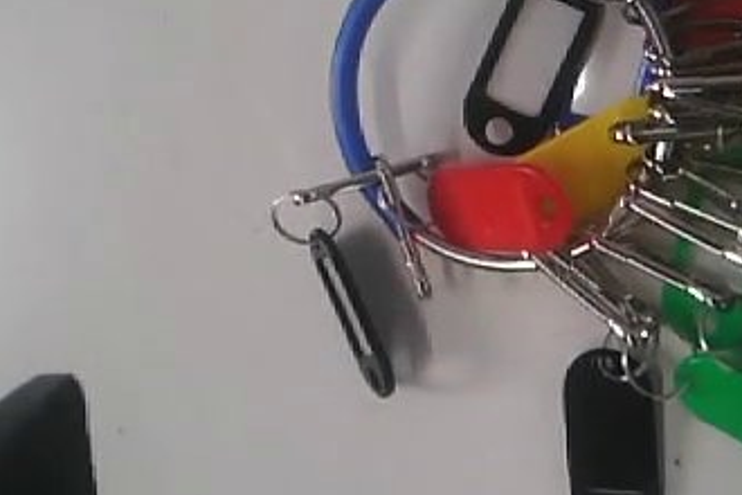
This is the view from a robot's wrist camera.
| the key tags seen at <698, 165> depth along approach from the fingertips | 129 millimetres |
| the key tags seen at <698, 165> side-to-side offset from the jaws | 59 millimetres to the right |
